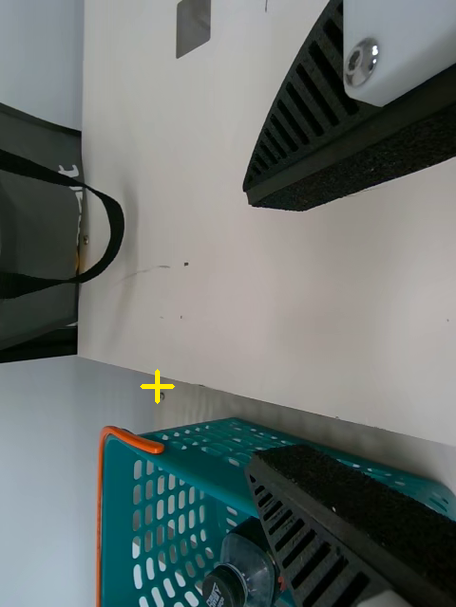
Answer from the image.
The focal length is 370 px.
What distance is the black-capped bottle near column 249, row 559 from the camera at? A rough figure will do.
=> 360 mm
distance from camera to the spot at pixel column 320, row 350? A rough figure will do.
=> 304 mm
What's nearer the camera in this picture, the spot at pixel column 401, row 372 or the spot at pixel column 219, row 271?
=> The spot at pixel column 401, row 372
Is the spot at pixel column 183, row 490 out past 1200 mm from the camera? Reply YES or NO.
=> NO
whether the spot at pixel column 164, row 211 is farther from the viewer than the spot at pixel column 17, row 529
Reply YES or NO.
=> NO
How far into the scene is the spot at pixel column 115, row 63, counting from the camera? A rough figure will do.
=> 489 mm
